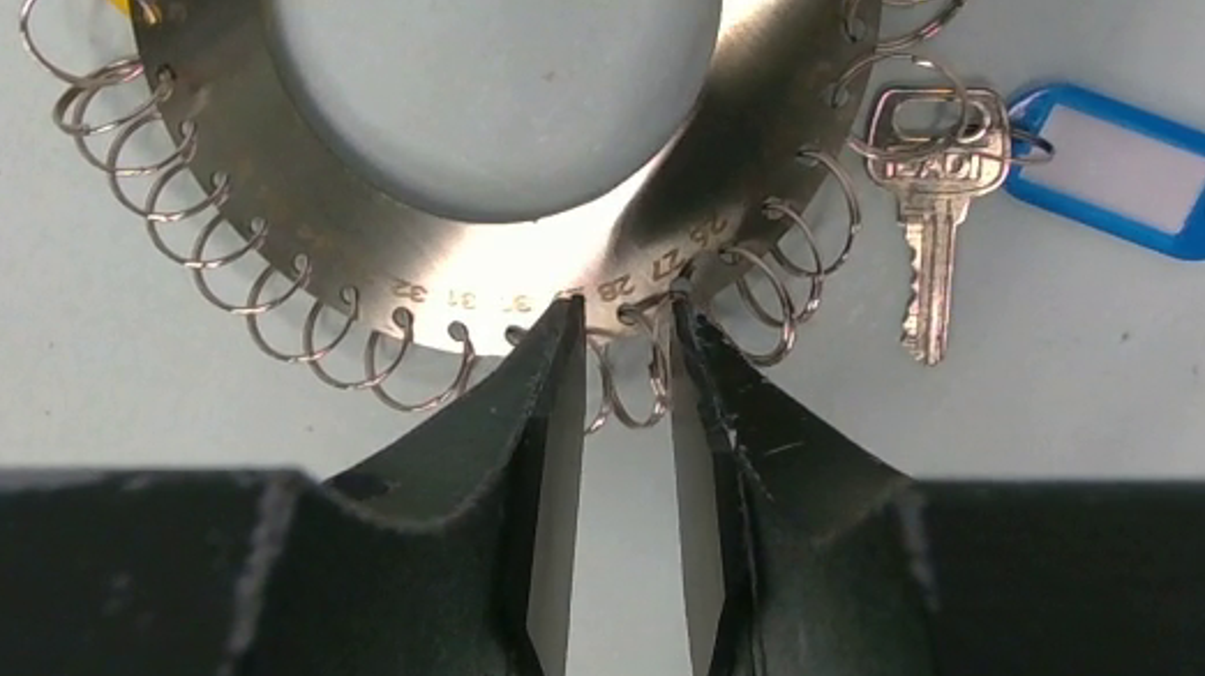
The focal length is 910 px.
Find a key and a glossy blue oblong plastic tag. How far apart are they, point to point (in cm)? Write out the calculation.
Key: at (933, 188), depth ~ 16.6 cm
Glossy blue oblong plastic tag: at (1159, 183), depth ~ 16.2 cm
Offset across the image ~ 4.0 cm
Depth offset = 16.6 - 16.2 = 0.4 cm
Total distance = sqrt(offset across the image**2 + depth offset**2) = sqrt(4.0**2 + 0.4**2) = 4.0 cm
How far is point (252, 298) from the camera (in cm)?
18.8
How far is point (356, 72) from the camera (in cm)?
17.8
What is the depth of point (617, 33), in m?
0.171
